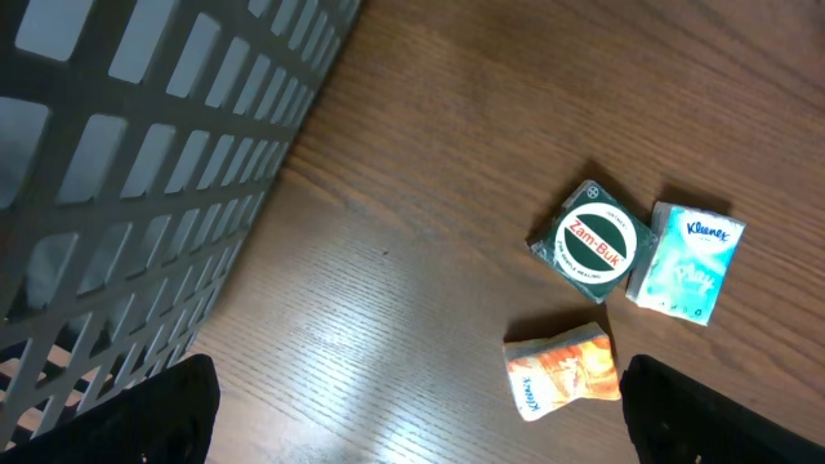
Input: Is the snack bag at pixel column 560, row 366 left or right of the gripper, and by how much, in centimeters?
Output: right: 10.1 cm
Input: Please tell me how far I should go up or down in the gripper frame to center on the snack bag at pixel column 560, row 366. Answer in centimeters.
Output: down: 13.8 cm
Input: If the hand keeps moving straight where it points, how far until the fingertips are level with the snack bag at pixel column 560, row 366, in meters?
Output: 0.148 m
